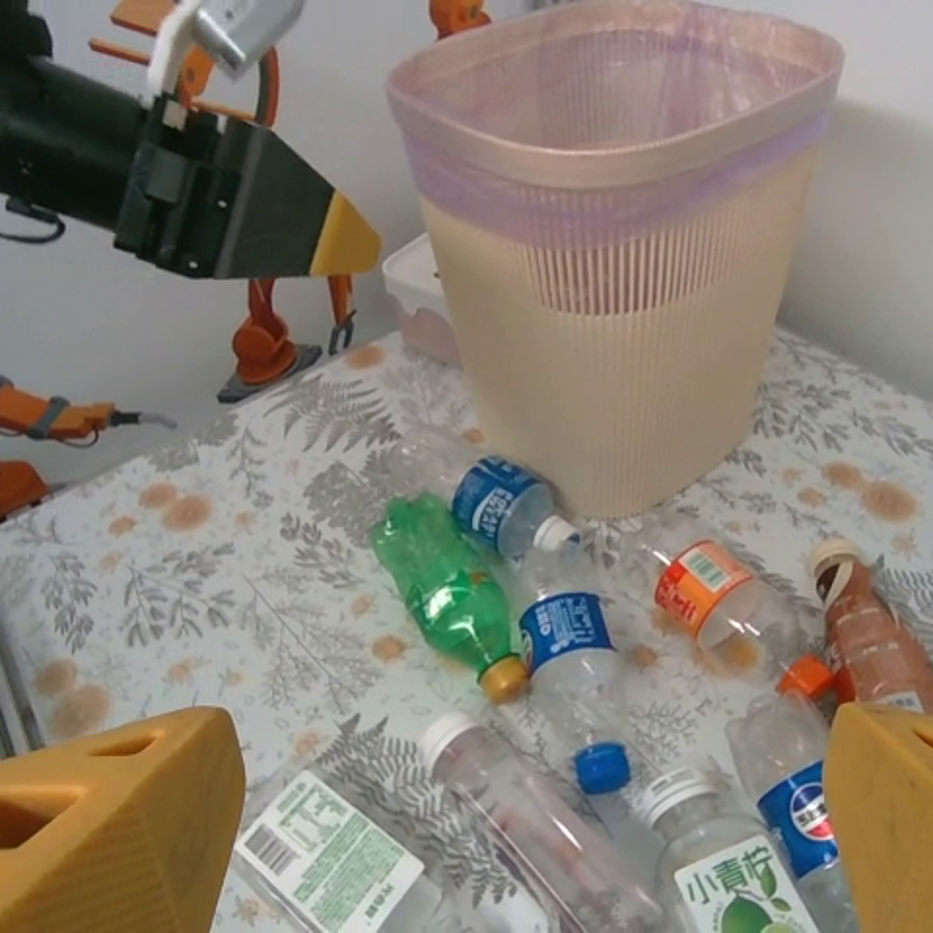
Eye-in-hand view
Input: Out of the blue label near (792, 807) and the orange label near (702, 574), which is closer to where the gripper's fingertips are?
Output: the blue label
Input: the move from the bottle near (879, 661) to the orange label near (702, 574) in camera left/right, up/down, forward/back?
Output: left: 8.9 centimetres, up: 4.3 centimetres, forward: 5.2 centimetres
